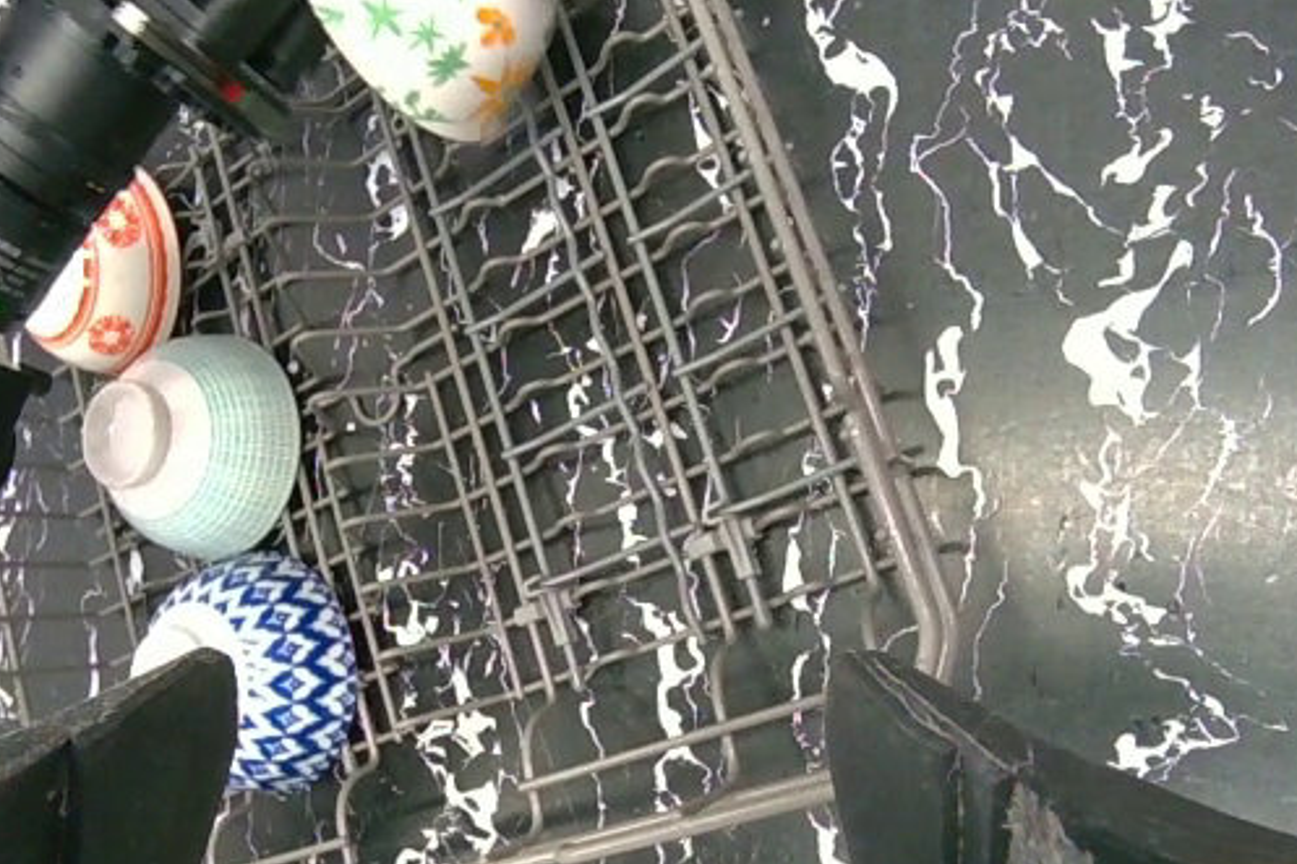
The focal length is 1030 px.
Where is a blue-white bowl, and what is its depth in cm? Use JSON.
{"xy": [262, 606], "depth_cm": 44.9}
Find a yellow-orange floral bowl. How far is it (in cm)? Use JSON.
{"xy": [437, 3], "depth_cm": 33.0}
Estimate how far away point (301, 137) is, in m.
0.51
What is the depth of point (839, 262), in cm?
38.0
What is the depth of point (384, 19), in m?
0.33
